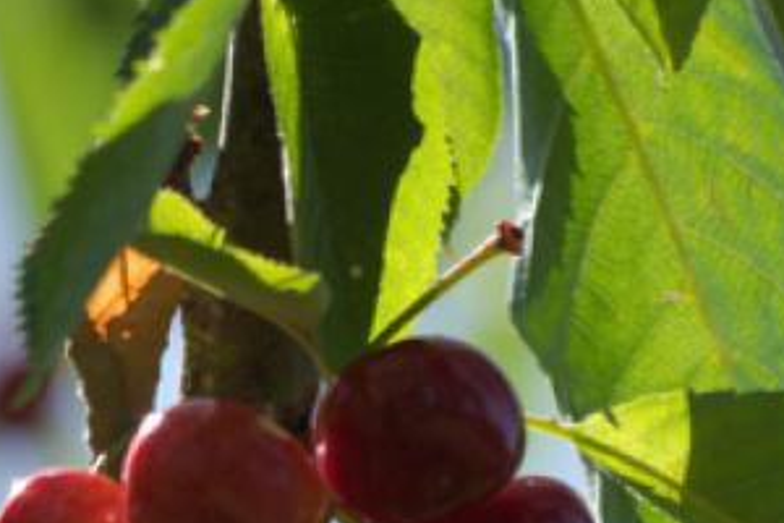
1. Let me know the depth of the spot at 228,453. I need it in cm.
Roughly 44.9 centimetres from the viewpoint.
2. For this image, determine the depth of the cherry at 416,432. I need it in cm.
About 44.4 centimetres from the camera.
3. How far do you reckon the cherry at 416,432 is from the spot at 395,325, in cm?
Looks like 3.0 centimetres.
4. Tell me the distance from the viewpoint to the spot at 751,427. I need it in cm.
48.1 centimetres or so.
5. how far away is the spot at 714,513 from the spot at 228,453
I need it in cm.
Around 6.4 centimetres.
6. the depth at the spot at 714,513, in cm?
Maybe 48.3 centimetres.
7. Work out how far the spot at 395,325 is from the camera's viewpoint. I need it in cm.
Roughly 47.2 centimetres from the viewpoint.
